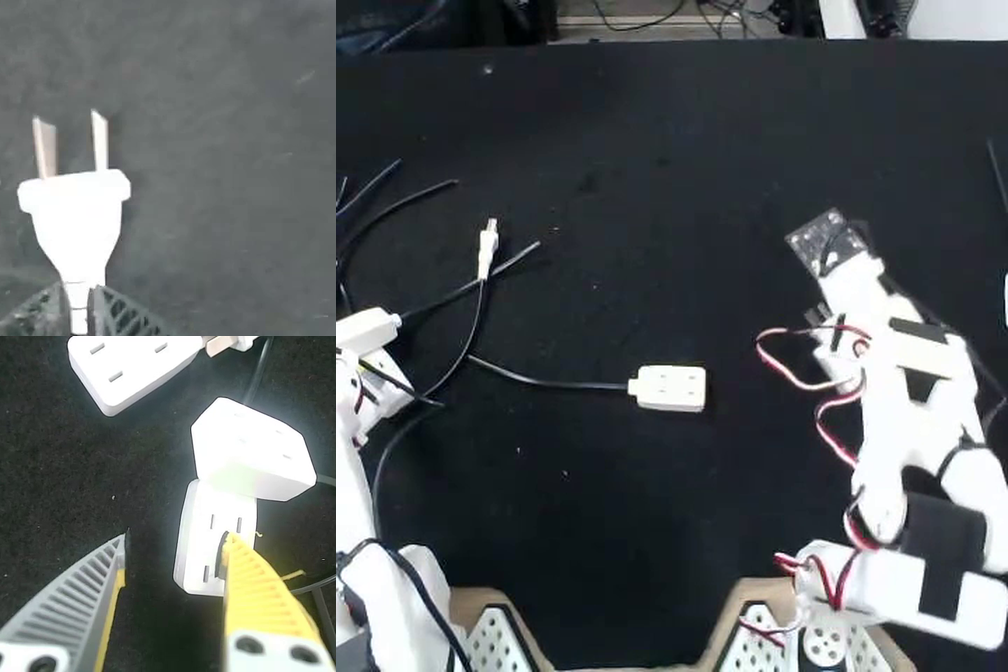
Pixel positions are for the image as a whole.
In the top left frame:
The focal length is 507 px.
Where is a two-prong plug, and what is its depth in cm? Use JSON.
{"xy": [74, 211], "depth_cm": 12.0}
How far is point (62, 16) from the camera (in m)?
0.119
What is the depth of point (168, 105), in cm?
12.9
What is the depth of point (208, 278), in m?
0.141
